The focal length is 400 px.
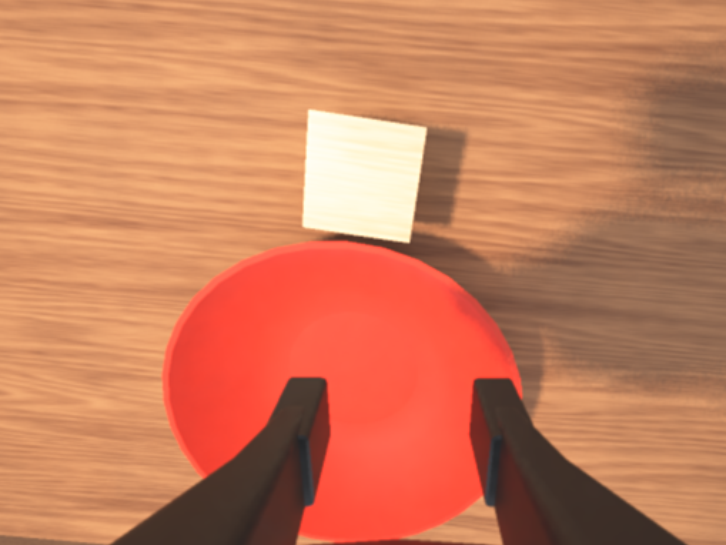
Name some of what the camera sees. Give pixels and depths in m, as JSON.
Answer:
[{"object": "cube", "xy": [361, 176], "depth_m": 0.167}, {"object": "bowl", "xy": [374, 367], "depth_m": 0.241}]

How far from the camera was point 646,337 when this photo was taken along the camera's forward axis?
0.714 feet

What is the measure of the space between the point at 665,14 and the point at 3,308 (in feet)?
1.26

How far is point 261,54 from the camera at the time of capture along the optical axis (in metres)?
0.20

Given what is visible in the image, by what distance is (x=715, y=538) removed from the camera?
256mm

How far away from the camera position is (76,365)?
0.892 ft

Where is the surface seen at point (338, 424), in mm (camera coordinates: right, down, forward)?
(-14, 100, 257)

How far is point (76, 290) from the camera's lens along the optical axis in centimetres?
25.4

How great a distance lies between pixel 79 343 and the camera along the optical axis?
0.27 m

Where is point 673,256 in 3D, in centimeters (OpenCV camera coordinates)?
(16.9, -0.8, 20.2)

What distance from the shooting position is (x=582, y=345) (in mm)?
224

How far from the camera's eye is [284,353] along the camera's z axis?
245 millimetres
